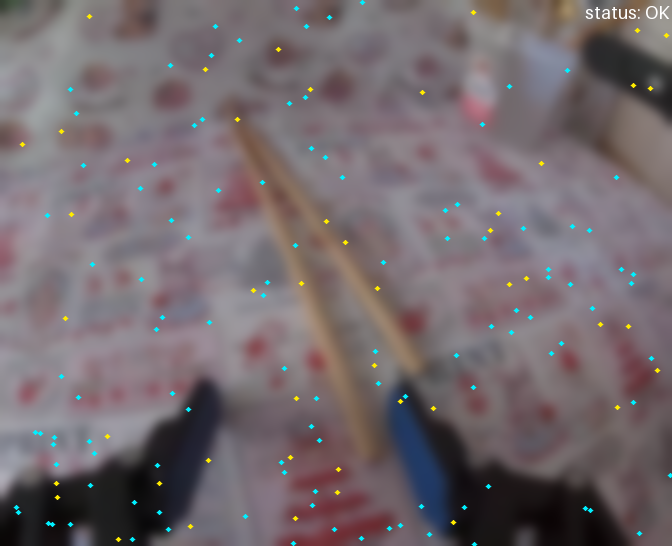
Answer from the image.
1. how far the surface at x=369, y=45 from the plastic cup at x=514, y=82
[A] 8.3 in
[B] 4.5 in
[B] 4.5 in
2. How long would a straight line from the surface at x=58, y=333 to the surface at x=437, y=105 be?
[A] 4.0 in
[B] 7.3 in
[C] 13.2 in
[C] 13.2 in
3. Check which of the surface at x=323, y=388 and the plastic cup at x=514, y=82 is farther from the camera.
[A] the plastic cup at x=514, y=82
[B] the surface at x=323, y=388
[A] the plastic cup at x=514, y=82
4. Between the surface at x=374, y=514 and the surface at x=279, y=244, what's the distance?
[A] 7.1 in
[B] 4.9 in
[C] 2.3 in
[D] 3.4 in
[B] 4.9 in
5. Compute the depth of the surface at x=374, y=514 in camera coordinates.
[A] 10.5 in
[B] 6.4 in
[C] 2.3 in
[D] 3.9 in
[D] 3.9 in
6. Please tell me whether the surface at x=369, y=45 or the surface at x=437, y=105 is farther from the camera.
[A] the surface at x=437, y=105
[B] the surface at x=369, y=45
[A] the surface at x=437, y=105
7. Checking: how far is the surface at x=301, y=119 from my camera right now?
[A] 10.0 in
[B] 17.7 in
[A] 10.0 in
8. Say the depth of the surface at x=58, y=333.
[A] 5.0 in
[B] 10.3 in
[A] 5.0 in
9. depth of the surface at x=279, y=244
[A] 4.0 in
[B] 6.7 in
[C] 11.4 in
[B] 6.7 in
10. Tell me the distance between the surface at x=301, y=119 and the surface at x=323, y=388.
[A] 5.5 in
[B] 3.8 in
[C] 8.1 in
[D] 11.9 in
[C] 8.1 in
